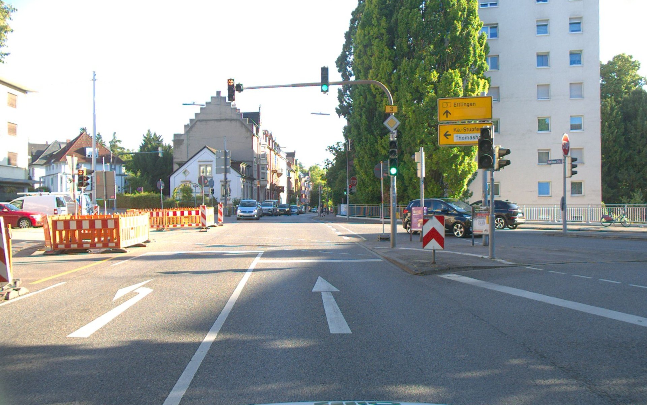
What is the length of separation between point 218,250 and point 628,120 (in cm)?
7755

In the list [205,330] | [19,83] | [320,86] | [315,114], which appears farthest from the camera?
[19,83]

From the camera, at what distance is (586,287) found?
10.2 meters

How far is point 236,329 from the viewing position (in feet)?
22.3

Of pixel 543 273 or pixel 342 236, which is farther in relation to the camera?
pixel 342 236

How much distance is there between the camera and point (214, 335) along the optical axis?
6525 mm

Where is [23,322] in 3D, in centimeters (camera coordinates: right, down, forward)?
(-409, 157, 729)

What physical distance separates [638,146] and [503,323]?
78195mm

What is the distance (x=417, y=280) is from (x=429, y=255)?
13.6ft

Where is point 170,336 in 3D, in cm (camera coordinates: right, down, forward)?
(-188, 155, 645)

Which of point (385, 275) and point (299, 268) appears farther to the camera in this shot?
point (299, 268)

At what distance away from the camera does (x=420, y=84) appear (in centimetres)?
4191

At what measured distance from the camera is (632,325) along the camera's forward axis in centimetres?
707

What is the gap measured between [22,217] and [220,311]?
83.6 feet

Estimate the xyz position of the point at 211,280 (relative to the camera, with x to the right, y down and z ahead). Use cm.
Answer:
(-235, 156, 1093)

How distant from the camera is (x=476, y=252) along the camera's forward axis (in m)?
15.6

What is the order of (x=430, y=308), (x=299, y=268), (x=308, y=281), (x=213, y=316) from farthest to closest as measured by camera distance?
(x=299, y=268) → (x=308, y=281) → (x=430, y=308) → (x=213, y=316)

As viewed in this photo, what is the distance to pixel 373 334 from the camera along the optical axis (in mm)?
6515

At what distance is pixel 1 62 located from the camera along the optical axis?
43.9 feet

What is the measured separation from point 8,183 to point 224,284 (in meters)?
50.7

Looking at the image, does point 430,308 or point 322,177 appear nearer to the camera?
point 430,308

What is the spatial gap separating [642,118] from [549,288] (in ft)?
251

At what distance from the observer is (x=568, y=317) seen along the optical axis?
7.59 metres
